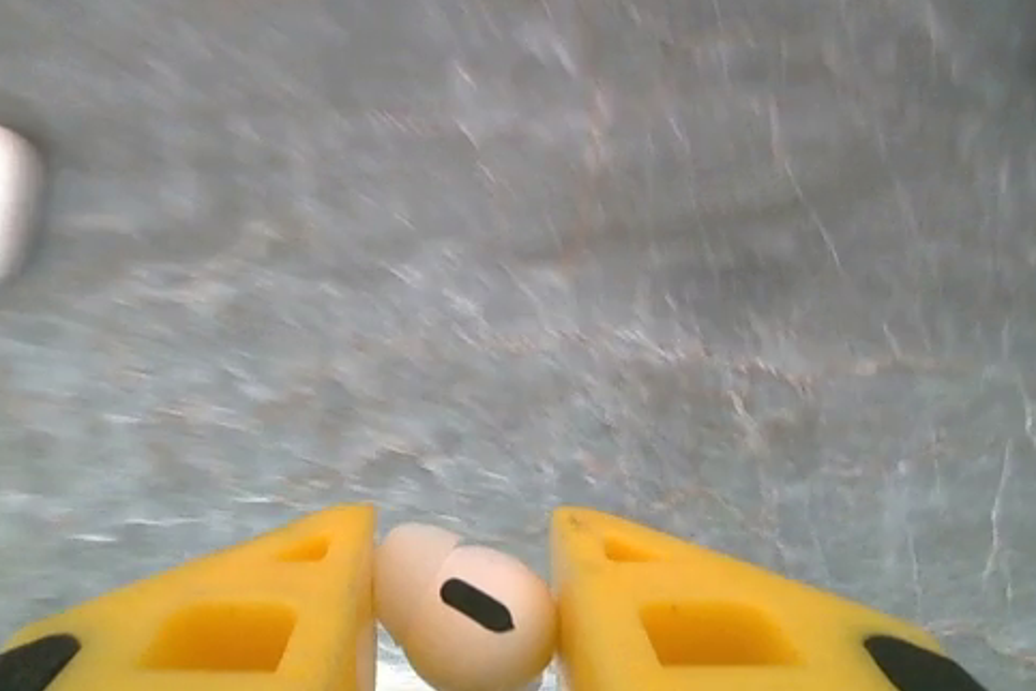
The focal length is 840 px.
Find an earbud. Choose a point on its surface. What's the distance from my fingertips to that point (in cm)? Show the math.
Where the fingertips would meet: pixel (471, 544), depth ~ 9.3 cm
Earbud: pixel (466, 612), depth ~ 8.3 cm
Forward = object depth - fingertip depth = 8.3 - 9.3 = -1.0 cm
Right of the fingertips ~ 0.0 cm
Down from the fingertips ~ 0.3 cm
Total distance = sqrt(forward**2 + right**2 + down**2) = sqrt((-1.0)**2 + 0.0**2 + 0.3**2) = 1.0 cm
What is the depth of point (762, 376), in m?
0.175
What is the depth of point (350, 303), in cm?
20.1
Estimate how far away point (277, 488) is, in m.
0.202
